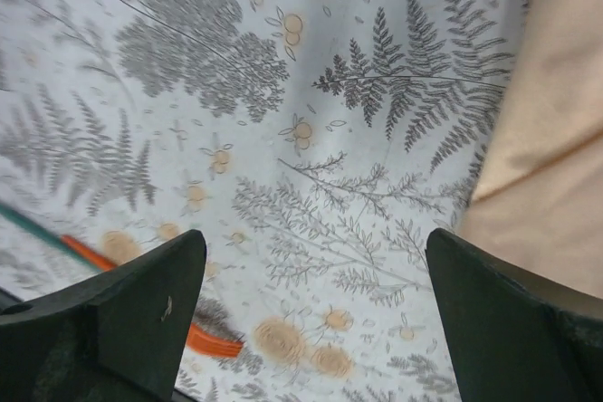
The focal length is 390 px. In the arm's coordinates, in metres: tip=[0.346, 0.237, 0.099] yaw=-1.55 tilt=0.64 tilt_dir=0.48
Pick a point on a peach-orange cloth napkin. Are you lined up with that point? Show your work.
Peach-orange cloth napkin: at (589, 161)
Spot straight below the gripper: (365, 174)
Gap right in the picture: about 0.108 m
Gap up in the picture: about 0.020 m
Picture right, in the arm's axes = (cos(yaw), sin(yaw)) = (cos(-1.55), sin(-1.55)) = (0.021, -1.000)
Picture up, in the arm's axes = (-sin(yaw), cos(yaw)) = (1.000, 0.021)
Move = gap right * picture right + gap up * picture up = 0.108 * (0.021, -1.000) + 0.020 * (1.000, 0.021) = (0.022, -0.108) m
Target = tip + move = (0.346, 0.237) + (0.022, -0.108) = (0.368, 0.129) m
Distance to move = sqrt(0.022^2 + (-0.108)^2) = 0.110 m
Lined up (within 0.02 m)? 0.110 >= 0.02, so no
